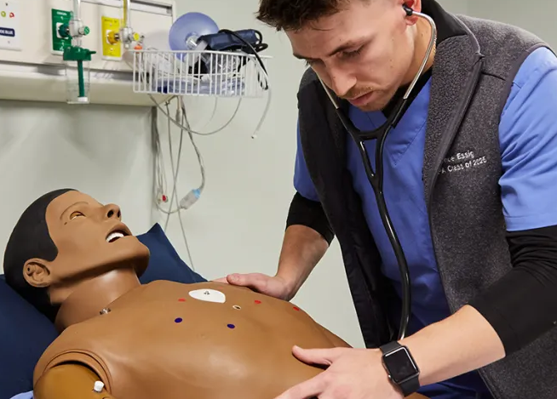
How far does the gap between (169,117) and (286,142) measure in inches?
23.1

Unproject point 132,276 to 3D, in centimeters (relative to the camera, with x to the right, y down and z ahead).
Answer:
(-30, 16, 155)

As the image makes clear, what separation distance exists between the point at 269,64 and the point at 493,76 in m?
1.32

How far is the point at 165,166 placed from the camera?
2.22m

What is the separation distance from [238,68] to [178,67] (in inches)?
5.9

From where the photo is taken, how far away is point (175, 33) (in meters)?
1.93

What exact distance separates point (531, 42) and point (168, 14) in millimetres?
1074

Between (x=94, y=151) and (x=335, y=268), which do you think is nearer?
(x=94, y=151)

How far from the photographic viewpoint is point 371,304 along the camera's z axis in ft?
5.19

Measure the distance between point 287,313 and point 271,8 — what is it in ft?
1.81

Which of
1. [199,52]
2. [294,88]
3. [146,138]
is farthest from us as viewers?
[294,88]

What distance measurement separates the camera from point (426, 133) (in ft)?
4.47

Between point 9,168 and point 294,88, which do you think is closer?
point 9,168

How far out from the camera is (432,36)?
4.43 feet

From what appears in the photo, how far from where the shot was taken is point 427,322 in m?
1.56

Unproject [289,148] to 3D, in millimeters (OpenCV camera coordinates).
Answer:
(37, -178, 2684)

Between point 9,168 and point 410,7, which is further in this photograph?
point 9,168

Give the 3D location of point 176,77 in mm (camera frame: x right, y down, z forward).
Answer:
(-251, -300, 1891)

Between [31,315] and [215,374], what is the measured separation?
51 cm

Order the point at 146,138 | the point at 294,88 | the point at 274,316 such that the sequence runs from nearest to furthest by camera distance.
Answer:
the point at 274,316 → the point at 146,138 → the point at 294,88

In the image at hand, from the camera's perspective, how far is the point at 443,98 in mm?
1354

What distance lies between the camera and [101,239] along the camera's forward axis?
1.50 metres

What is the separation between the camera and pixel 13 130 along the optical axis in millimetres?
1851
